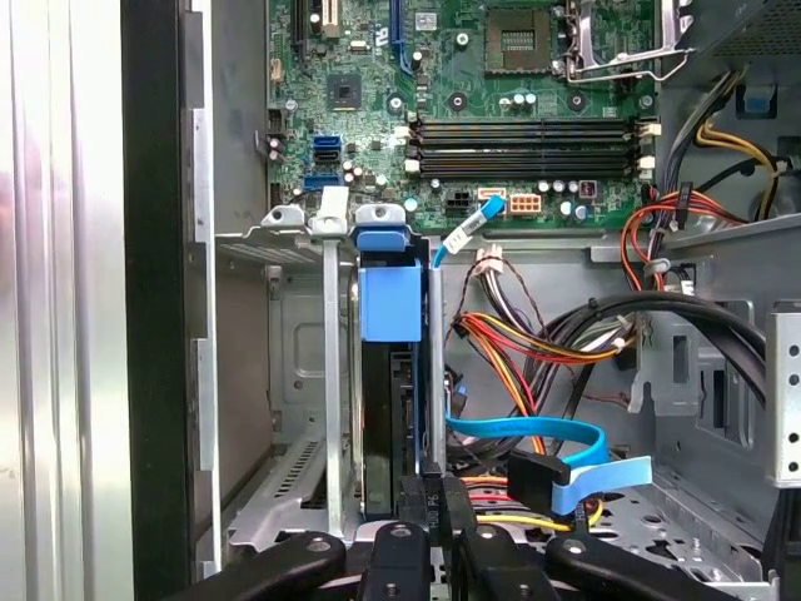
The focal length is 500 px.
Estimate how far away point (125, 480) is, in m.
0.34
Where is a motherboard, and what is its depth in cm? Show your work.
Pixel: (432, 107)
Edges: (268, 117), (653, 117)
Span in the image = 653 - 268 = 385 px
True span ~ 23.6 cm
Distance from the camera = focal length * true span / span in the image = 500 * 23.6 / 385 = 30.6 cm
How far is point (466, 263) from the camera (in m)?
0.32
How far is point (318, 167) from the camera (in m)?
0.31
